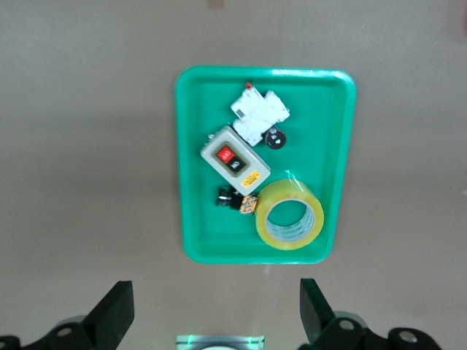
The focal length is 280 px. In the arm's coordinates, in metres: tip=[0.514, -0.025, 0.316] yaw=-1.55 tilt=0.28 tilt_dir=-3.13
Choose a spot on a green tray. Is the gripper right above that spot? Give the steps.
Green tray: at (220, 236)
Spot straight below the gripper: (228, 154)
Offset right in the picture ≈ -0.022 m
Offset up in the picture ≈ -0.172 m
Picture right, in the arm's axes = (cos(yaw), sin(yaw)) = (cos(-1.55), sin(-1.55)) = (0.021, -1.000)
Picture up, in the arm's axes = (-sin(yaw), cos(yaw)) = (1.000, 0.021)
Move = offset right × picture right + offset up × picture up = -0.022 × (0.021, -1.000) + (-0.172) × (1.000, 0.021) = (-0.172, 0.018) m
New position = tip + move = (0.514, -0.025) + (-0.172, 0.018) = (0.342, -0.007) m
Length of the move = √((-0.172)² + 0.018²) = 0.173 m
Lined up (within 0.02 m)? 0.173 ≥ 0.02, so no
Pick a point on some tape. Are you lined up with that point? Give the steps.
Tape: at (290, 237)
Spot straight below the gripper: (228, 154)
Offset right in the picture ≈ 0.102 m
Offset up in the picture ≈ -0.155 m
Picture right, in the arm's axes = (cos(yaw), sin(yaw)) = (cos(-1.55), sin(-1.55)) = (0.021, -1.000)
Picture up, in the arm's axes = (-sin(yaw), cos(yaw)) = (1.000, 0.021)
Move = offset right × picture right + offset up × picture up = 0.102 × (0.021, -1.000) + (-0.155) × (1.000, 0.021) = (-0.153, -0.105) m
New position = tip + move = (0.514, -0.025) + (-0.153, -0.105) = (0.361, -0.130) m
Length of the move = √((-0.153)² + (-0.105)²) = 0.186 m
Lined up (within 0.02 m)? 0.186 ≥ 0.02, so no
